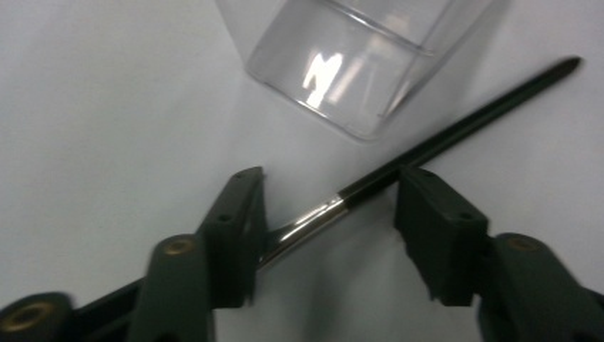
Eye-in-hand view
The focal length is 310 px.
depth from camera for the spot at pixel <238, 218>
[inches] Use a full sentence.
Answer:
The depth of the spot at pixel <238, 218> is 3 inches.
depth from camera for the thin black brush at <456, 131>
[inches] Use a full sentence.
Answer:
The depth of the thin black brush at <456, 131> is 4 inches.
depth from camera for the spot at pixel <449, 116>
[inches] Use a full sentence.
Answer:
The depth of the spot at pixel <449, 116> is 5 inches.
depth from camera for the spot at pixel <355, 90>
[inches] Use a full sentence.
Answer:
The depth of the spot at pixel <355, 90> is 5 inches.
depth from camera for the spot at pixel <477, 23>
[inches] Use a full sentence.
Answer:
The depth of the spot at pixel <477, 23> is 5 inches.
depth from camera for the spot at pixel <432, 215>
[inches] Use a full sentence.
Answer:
The depth of the spot at pixel <432, 215> is 3 inches.
